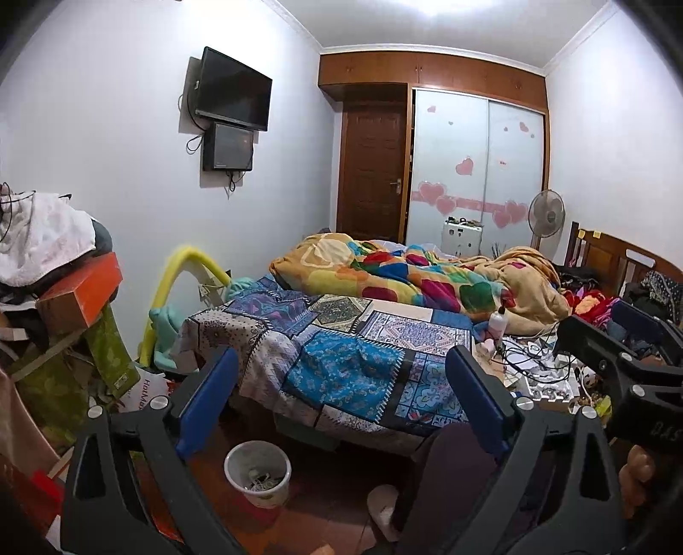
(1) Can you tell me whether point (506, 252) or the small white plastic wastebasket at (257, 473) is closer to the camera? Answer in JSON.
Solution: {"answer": "small white plastic wastebasket at (257, 473)"}
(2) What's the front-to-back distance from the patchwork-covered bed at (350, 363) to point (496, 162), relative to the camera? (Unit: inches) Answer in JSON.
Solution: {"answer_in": 58.5}
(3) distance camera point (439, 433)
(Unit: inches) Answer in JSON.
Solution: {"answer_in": 15.9}
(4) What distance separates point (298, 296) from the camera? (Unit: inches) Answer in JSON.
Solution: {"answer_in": 37.3}
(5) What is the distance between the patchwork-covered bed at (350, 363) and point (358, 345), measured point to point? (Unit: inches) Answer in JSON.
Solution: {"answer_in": 2.2}
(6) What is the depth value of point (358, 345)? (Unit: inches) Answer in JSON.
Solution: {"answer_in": 26.4}
